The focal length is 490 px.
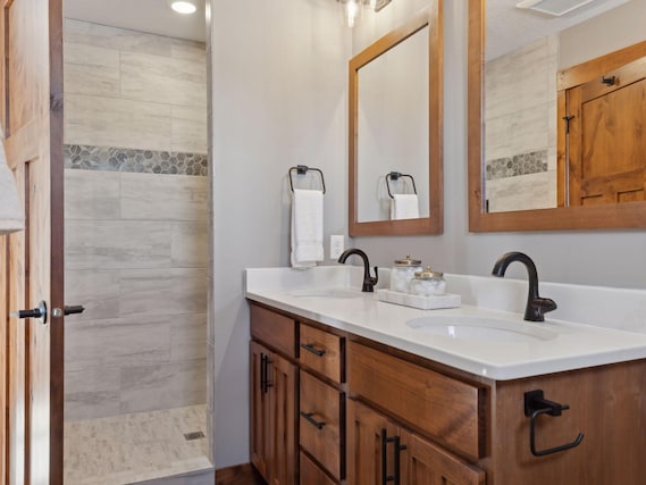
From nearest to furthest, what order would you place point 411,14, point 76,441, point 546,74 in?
point 546,74 < point 411,14 < point 76,441

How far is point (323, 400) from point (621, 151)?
3.63 feet

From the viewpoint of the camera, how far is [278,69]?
7.53ft

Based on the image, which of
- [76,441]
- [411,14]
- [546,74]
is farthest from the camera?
[76,441]

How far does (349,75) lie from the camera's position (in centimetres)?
246

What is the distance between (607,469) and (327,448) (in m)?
0.78

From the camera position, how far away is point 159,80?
2989mm

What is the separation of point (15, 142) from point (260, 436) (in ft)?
4.77

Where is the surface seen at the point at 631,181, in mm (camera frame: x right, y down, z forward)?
(784, -156, 1247)

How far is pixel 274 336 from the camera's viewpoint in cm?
194

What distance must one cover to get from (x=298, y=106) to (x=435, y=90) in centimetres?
72

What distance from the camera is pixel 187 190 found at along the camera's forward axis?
10.0 feet

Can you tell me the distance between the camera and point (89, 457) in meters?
2.33

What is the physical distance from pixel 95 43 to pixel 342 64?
1.50 m

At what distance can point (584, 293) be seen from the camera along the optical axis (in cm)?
132

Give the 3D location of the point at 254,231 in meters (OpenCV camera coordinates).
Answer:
(-0.32, -0.05, 2.25)

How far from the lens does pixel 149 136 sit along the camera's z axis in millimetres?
2962

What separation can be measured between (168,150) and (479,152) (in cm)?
202

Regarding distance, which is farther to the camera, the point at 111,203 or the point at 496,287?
the point at 111,203

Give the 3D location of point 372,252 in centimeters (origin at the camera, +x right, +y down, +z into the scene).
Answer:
(24, 5, 232)

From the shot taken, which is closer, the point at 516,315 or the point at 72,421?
the point at 516,315

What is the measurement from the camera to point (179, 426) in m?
2.74
